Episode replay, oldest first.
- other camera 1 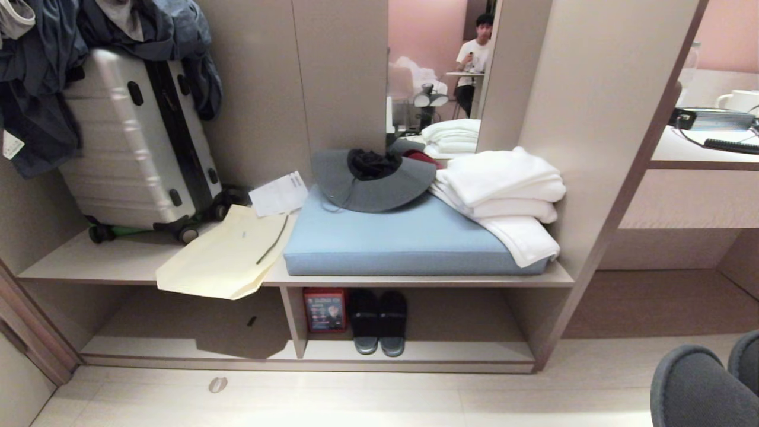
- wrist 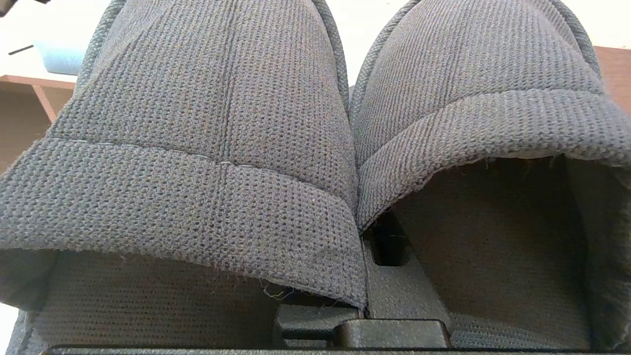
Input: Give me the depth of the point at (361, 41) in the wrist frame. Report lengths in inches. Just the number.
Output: 23.6
